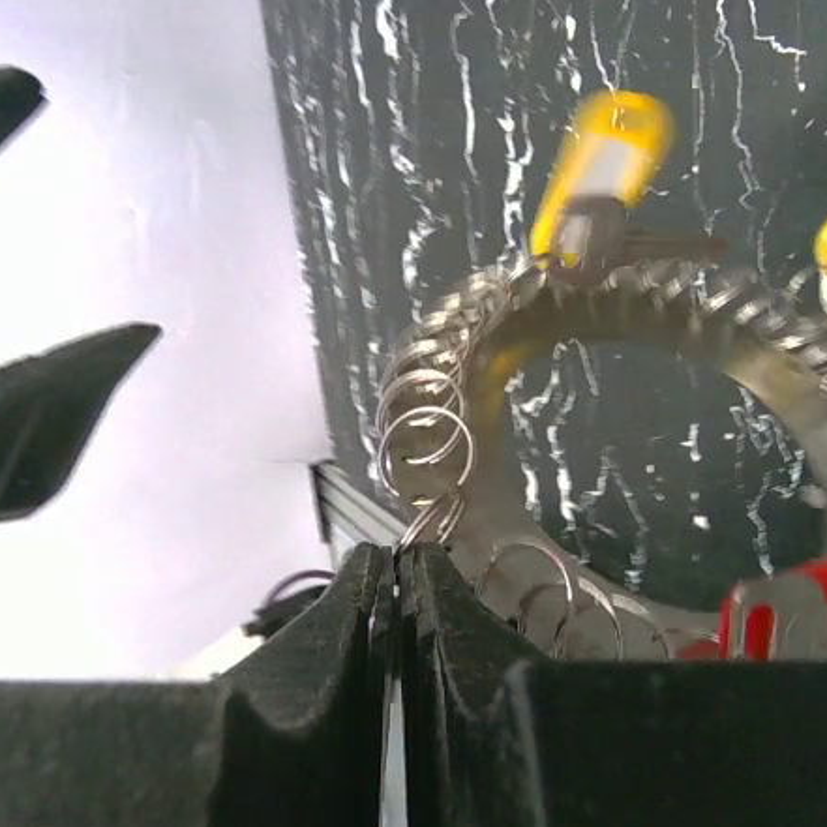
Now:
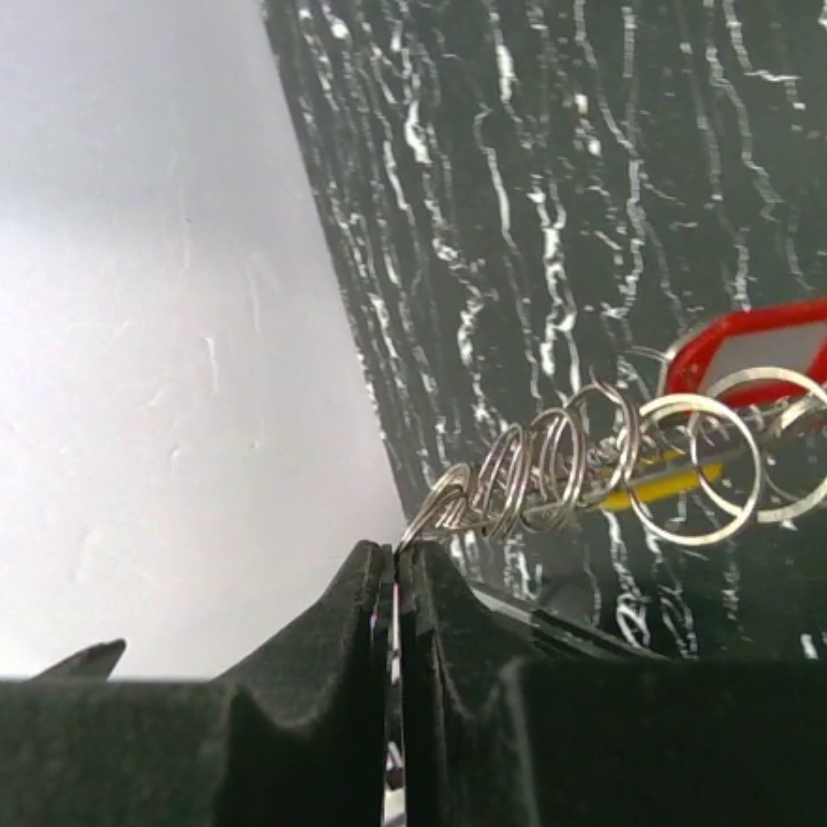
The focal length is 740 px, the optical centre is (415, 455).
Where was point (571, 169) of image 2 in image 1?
[547, 102]
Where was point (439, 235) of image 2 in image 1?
[398, 143]
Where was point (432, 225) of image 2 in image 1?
[392, 130]
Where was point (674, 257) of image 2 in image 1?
[639, 225]
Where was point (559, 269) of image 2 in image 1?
[518, 209]
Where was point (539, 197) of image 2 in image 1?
[508, 125]
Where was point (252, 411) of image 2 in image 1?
[178, 296]
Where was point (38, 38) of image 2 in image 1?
out of view
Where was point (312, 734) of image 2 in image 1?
on the gripper
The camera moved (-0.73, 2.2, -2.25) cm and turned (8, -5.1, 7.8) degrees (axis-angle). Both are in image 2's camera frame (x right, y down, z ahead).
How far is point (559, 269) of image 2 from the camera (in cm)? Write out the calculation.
In image 1: (518, 209)
Lens distortion: small
Without the rotation = (518, 209) rotated by (-8, 5.1, -7.8) degrees = (554, 301)
Parallax in y = 301 - 269 = 32 px
Pixels from centre = 301 - 455 = -154 px
Depth = (focal length * move down - pixels from centre * move ahead) / parallax = (740 * 2.2 - (-154) * (-2.25)) / 32 = (1628 - 346.5) / 32 = 1281.5 / 32 = 40.0 cm
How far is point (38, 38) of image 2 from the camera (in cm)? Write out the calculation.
In image 1: out of view, so can't triangulate
Estimated depth: about 68.1 cm
